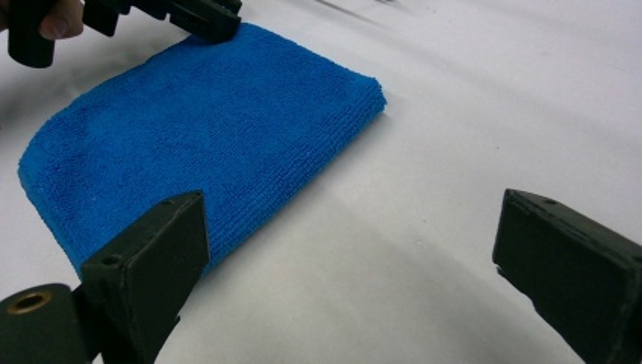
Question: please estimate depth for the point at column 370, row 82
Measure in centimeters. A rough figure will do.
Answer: Approx. 17 cm.

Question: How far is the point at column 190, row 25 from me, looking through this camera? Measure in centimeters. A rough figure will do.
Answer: Approx. 21 cm.

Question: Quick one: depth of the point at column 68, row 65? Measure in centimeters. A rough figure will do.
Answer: Approx. 26 cm.

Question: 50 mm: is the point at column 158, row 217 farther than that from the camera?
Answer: Yes.

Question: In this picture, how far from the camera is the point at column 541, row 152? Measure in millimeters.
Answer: Approx. 148 mm.

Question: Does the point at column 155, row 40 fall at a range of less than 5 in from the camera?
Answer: No.

